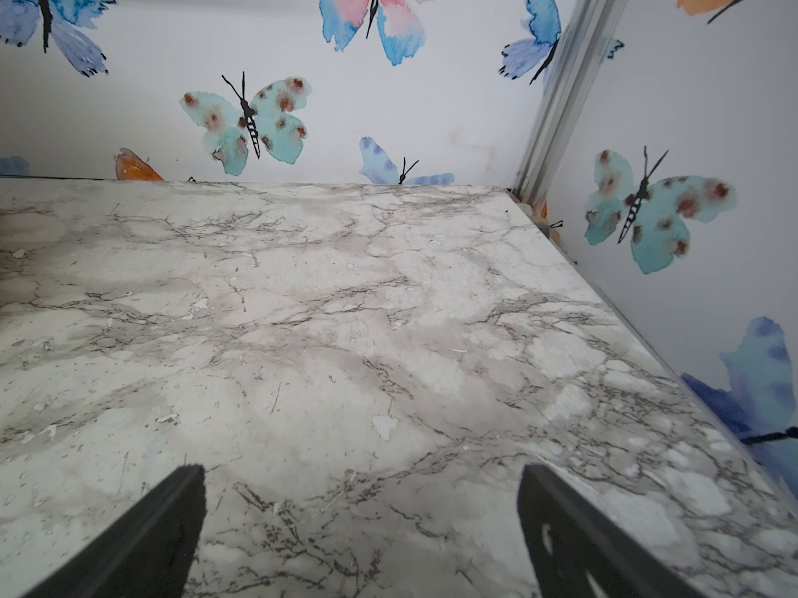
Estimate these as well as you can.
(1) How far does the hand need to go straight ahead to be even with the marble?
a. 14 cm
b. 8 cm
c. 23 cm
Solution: a.
